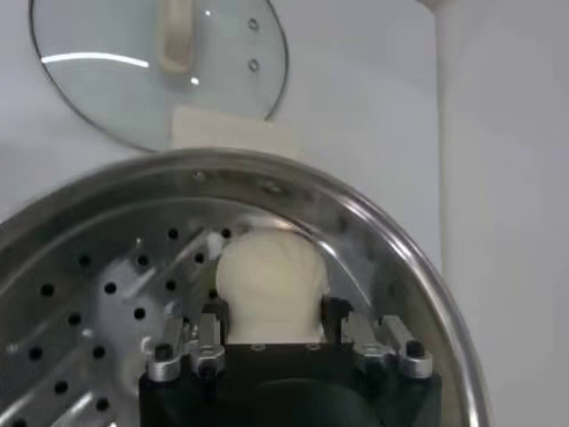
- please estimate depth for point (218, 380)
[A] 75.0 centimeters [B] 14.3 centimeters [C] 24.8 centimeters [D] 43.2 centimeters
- [B] 14.3 centimeters
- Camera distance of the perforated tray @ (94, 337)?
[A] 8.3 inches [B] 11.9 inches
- [A] 8.3 inches
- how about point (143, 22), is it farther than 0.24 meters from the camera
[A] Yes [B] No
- [A] Yes
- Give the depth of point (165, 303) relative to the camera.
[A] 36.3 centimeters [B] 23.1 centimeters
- [B] 23.1 centimeters
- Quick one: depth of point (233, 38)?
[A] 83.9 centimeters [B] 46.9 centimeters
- [B] 46.9 centimeters
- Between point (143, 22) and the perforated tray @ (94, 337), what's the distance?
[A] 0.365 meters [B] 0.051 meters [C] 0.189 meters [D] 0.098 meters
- [A] 0.365 meters
